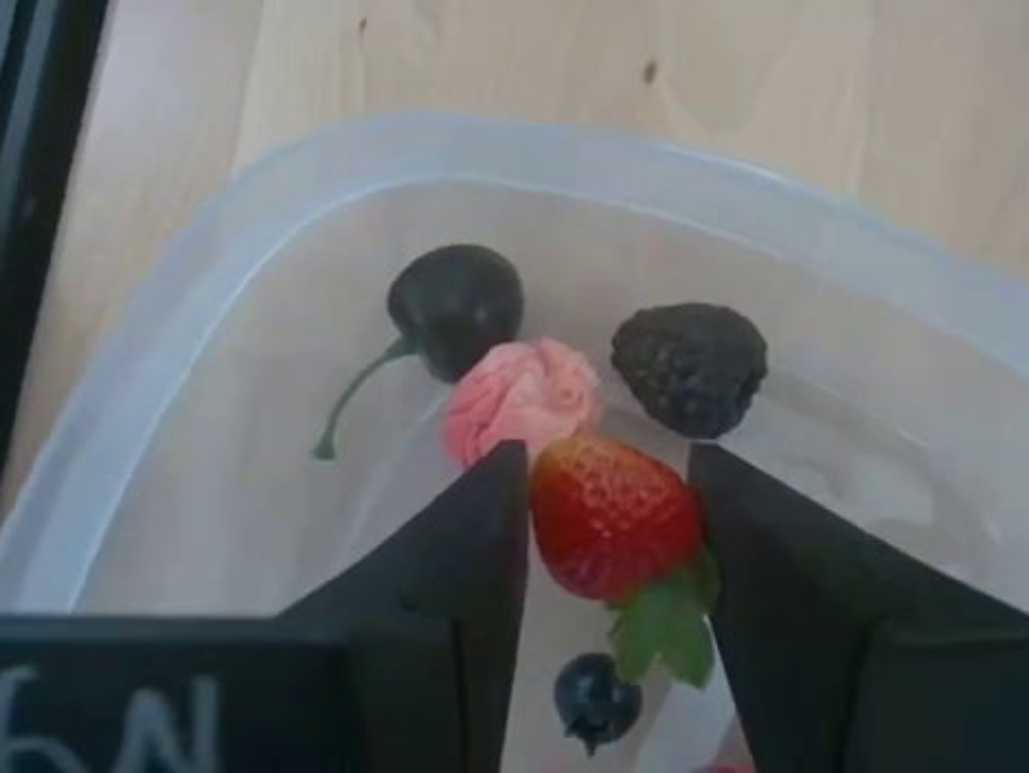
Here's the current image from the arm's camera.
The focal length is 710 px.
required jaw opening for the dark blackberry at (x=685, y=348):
0.024 m
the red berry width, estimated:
0.022 m
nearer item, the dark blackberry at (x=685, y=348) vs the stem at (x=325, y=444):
the dark blackberry
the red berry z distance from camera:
0.096 m
